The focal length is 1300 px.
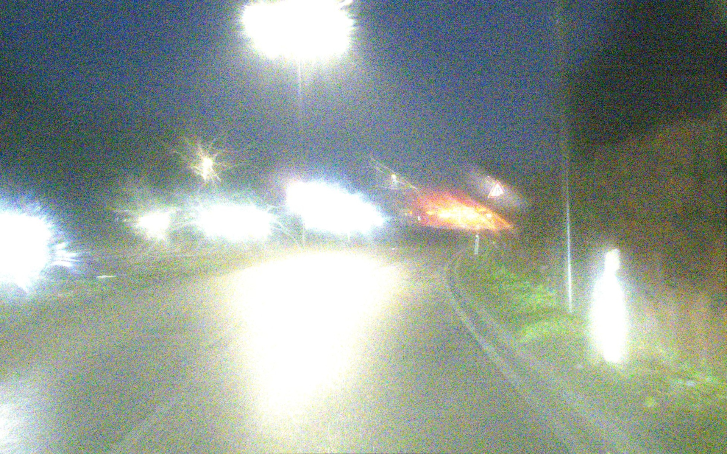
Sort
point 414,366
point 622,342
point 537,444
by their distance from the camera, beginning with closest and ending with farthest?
point 537,444 < point 622,342 < point 414,366

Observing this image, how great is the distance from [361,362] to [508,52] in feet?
133

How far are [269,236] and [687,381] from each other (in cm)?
4359

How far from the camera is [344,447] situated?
8.64 meters

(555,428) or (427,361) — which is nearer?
(555,428)

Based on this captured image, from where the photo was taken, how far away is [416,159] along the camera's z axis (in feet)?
175

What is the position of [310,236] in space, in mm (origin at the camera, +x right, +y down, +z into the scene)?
(-2091, 580, 53396)

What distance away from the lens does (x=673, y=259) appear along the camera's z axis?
1185cm

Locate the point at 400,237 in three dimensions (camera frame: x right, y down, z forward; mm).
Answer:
(1623, 609, 53362)

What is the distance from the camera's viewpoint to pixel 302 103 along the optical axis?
175 feet

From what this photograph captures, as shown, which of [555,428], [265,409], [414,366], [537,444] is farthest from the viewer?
[414,366]

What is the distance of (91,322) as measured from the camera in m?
18.1

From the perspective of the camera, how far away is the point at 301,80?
53.1 metres

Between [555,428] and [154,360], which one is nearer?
[555,428]

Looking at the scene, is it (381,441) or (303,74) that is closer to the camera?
(381,441)

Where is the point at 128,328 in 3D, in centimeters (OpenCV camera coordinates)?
(-305, 139, 1705)

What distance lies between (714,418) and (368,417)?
8.34 feet

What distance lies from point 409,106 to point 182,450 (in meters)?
45.1

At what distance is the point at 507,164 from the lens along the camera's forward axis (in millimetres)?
52983

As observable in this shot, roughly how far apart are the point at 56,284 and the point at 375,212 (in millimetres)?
29833

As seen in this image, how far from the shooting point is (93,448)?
845 centimetres

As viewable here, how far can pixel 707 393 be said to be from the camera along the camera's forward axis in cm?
951

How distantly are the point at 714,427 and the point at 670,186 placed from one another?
4118mm
